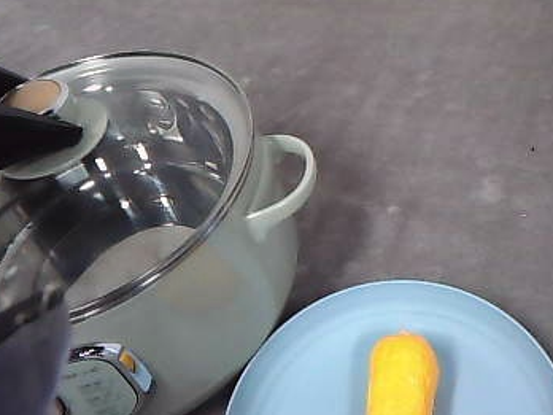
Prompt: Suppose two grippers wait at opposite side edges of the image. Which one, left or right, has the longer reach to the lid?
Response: Right

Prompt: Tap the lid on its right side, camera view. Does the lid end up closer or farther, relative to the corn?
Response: Farther

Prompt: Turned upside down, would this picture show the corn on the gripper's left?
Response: Yes

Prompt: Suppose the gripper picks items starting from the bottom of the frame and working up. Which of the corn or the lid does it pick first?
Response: The corn

